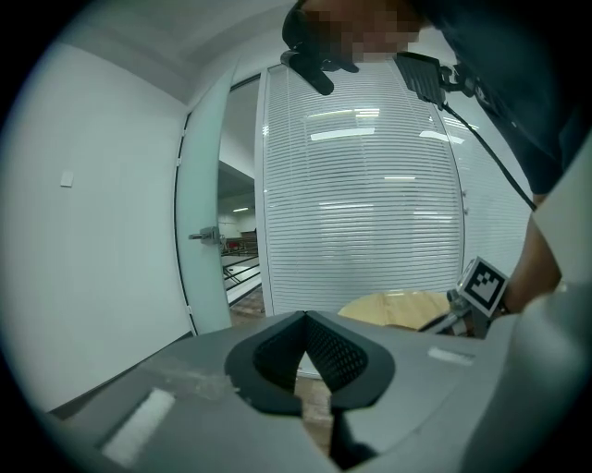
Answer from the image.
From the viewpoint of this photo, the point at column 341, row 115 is 603 millimetres away.
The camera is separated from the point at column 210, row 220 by 567 millimetres.
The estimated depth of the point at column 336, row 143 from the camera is 632 millimetres.
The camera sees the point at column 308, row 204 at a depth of 700 millimetres.
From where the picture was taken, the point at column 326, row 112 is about 620 millimetres away.
